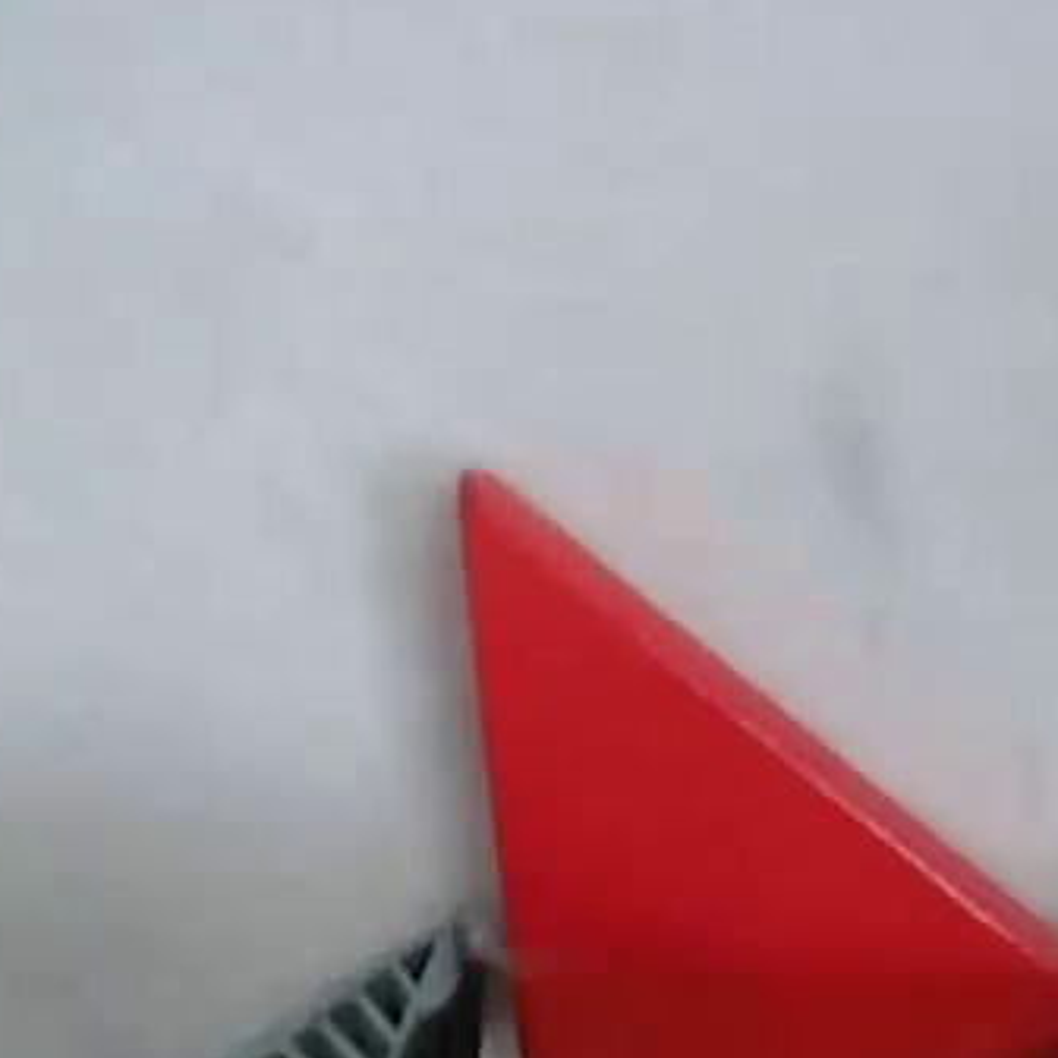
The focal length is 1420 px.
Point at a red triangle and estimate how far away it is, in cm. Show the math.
Pixel: (791, 1018)
Endpoints: (519, 976), (1031, 913)
Span in the image = sqrt((1031 - 519)^2 + (976 - 913)^2) = 516 px
Real span ≈ 4.4 cm
Depth = focal length * real span / span in the image = 1420 * 4.4 / 516 = 12.1 cm
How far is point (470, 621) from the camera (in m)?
0.111
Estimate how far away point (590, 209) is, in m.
0.100
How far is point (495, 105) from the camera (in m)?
0.097
